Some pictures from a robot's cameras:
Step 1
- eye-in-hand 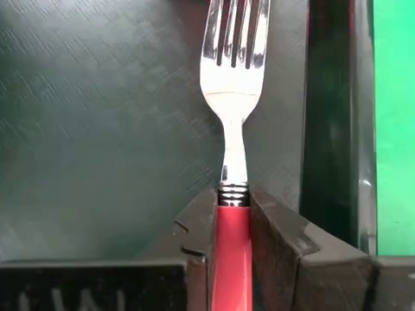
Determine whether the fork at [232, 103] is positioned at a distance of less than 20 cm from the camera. Yep.
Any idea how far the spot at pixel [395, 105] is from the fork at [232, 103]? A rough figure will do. 8 cm.
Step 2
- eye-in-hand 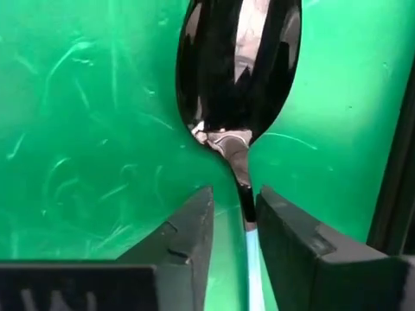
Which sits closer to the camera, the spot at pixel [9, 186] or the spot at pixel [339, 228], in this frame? The spot at pixel [9, 186].
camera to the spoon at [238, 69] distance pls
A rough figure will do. 10 cm.
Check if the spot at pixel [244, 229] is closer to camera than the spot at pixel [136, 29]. Nope.
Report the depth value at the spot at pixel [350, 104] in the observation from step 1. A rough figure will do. 12 cm.
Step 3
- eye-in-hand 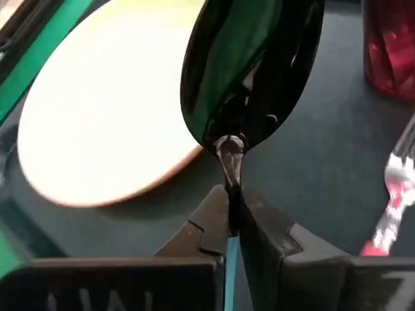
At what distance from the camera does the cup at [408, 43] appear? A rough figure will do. 17 cm.
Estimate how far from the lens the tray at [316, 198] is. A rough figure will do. 19 cm.
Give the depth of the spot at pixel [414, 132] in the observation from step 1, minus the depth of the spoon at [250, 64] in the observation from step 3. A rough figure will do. 3 cm.
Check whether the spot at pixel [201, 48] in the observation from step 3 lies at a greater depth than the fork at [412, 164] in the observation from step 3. Nope.
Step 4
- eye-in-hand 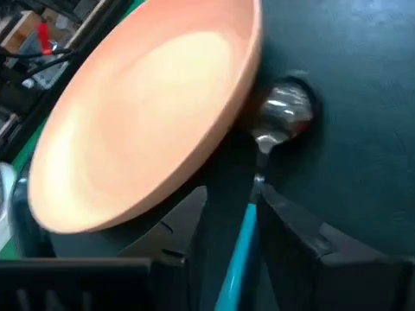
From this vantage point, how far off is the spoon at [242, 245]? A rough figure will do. 13 cm.
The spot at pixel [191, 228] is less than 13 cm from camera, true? Yep.
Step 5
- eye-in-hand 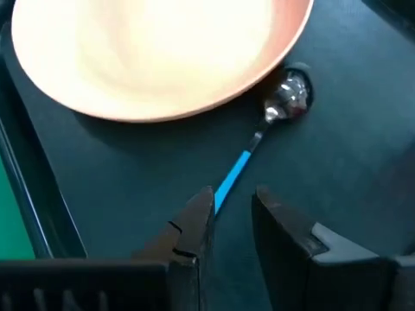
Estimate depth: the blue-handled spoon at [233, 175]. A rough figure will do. 19 cm.
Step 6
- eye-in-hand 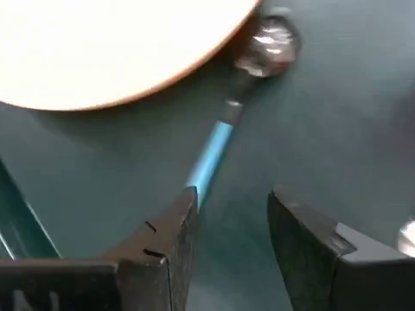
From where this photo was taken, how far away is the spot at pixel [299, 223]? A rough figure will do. 8 cm.
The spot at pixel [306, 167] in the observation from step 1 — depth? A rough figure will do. 12 cm.
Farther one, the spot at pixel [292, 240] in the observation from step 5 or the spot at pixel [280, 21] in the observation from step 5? The spot at pixel [280, 21] in the observation from step 5.
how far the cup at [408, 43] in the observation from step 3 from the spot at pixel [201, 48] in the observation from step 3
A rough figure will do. 16 cm.
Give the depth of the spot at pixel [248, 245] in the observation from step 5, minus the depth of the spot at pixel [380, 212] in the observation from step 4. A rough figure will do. 6 cm.
